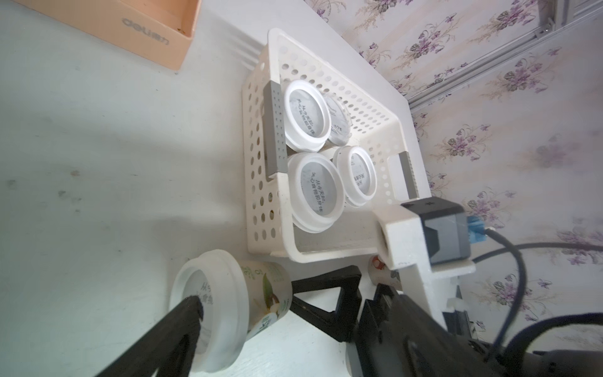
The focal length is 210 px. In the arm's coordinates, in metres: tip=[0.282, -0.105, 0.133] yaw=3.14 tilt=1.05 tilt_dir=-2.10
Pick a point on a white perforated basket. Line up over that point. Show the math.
White perforated basket: at (287, 62)
Going straight down, the gripper lands at: (243, 297)
Offset right in the image ≈ 0.040 m
Offset up in the image ≈ 0.228 m
Image right, in the arm's axes = (cos(yaw), sin(yaw)) = (cos(3.14), sin(3.14)) = (-1.000, 0.002)
Image up, in the arm's axes = (-sin(yaw), cos(yaw)) = (-0.002, -1.000)
Move = offset right × image right + offset up × image up = 0.040 × (-1.000, 0.002) + 0.228 × (-0.002, -1.000) = (-0.040, -0.228) m
Target = tip + move = (0.282, -0.105) + (-0.040, -0.228) = (0.242, -0.333) m
Length of the move = √((-0.040)² + (-0.228)²) = 0.231 m
Lined up before moving (within 0.02 m)? 0.231 ≥ 0.02, so no
